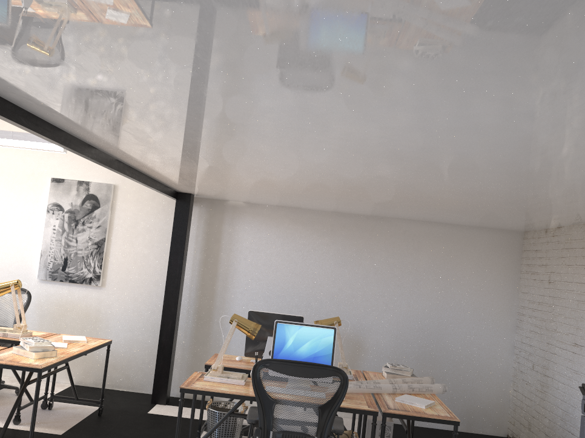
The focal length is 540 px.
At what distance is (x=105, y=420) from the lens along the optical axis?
4.97m

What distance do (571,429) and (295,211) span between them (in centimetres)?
341

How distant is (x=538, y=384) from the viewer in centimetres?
529

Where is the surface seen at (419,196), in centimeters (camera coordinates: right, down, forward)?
(99, -18, 419)

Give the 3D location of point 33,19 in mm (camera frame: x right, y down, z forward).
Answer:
(-740, -571, 1541)

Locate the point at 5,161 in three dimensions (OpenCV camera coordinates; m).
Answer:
(-3.38, -0.67, 6.31)

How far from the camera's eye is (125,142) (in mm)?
3275

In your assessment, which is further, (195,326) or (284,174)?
(195,326)

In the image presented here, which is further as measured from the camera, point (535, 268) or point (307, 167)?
point (535, 268)

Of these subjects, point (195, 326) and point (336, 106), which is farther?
point (195, 326)

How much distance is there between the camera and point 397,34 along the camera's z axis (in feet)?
4.53

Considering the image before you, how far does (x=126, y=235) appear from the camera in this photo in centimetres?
620

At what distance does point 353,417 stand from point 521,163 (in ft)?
10.3

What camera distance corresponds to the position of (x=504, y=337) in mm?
5979

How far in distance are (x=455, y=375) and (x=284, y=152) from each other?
4.06m

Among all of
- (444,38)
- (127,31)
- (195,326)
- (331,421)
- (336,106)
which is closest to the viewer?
(444,38)

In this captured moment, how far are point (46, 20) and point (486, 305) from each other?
18.2 ft

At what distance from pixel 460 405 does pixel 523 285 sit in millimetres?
1498

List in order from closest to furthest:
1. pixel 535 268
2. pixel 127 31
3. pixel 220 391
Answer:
pixel 127 31, pixel 220 391, pixel 535 268

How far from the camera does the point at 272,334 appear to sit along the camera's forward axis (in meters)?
4.62

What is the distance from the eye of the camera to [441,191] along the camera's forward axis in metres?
3.83

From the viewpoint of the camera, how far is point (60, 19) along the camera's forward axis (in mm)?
1520

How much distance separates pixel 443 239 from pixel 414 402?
102 inches
